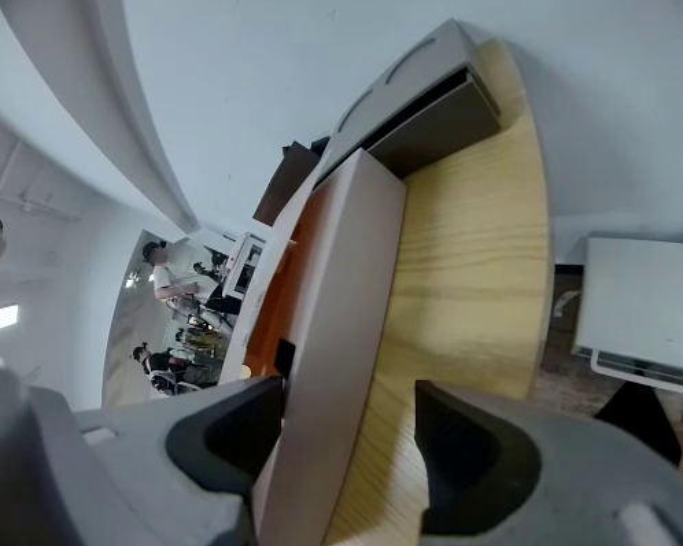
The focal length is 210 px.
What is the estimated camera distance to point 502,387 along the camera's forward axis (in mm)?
68

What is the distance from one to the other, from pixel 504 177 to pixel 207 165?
1008mm

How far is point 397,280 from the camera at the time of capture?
5.91 inches

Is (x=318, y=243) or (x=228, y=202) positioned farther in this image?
(x=228, y=202)

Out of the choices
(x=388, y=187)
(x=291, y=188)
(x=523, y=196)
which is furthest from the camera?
(x=291, y=188)

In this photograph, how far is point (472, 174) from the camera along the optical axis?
0.122m

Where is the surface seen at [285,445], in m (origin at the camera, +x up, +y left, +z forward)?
(-0.101, 0.034, 0.099)

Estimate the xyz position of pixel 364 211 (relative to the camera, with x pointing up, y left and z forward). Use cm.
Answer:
(4.4, -1.6, 14.6)

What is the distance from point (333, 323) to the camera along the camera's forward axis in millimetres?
122

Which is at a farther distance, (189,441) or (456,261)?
(456,261)

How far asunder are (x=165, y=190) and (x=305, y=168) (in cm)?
147.4

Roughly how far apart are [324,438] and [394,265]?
0.129 meters

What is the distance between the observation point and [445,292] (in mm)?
113

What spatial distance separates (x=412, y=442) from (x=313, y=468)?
0.210 feet

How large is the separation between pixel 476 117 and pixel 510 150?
33 millimetres

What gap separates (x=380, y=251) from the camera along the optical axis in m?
0.150

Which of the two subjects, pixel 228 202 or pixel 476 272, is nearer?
pixel 476 272

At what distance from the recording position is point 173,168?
0.863 metres

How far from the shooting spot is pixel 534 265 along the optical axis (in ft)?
0.247

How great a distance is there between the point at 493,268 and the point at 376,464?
135 millimetres

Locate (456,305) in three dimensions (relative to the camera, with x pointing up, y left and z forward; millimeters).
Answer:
(-17, -63, 104)

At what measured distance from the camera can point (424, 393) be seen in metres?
0.071

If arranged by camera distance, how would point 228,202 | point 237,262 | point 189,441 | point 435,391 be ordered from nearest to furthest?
1. point 189,441
2. point 435,391
3. point 228,202
4. point 237,262
